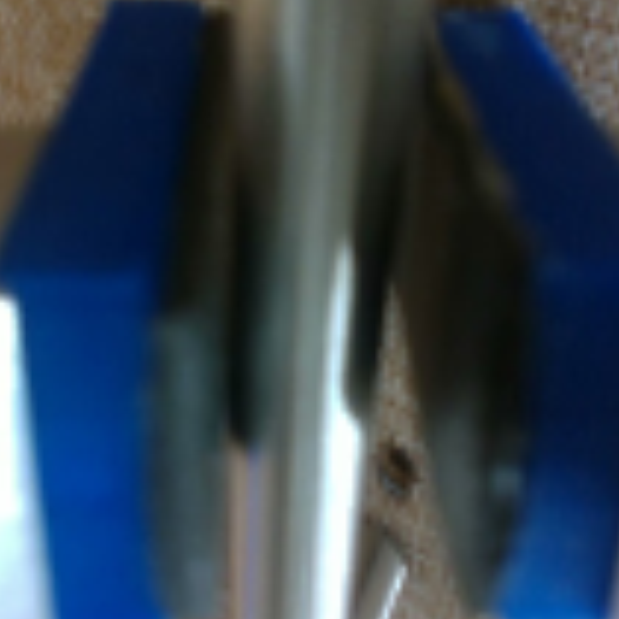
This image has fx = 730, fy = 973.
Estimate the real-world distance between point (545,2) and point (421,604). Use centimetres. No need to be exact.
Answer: It comes to 7 centimetres.
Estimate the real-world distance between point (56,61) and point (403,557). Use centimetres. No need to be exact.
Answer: It comes to 7 centimetres.
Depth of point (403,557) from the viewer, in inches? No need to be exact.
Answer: Roughly 4 inches from the viewpoint.
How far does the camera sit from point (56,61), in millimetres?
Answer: About 100 millimetres.
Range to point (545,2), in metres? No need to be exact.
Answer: It's roughly 0.08 metres from the lens.
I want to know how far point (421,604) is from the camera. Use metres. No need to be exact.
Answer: Depth: 0.12 metres.
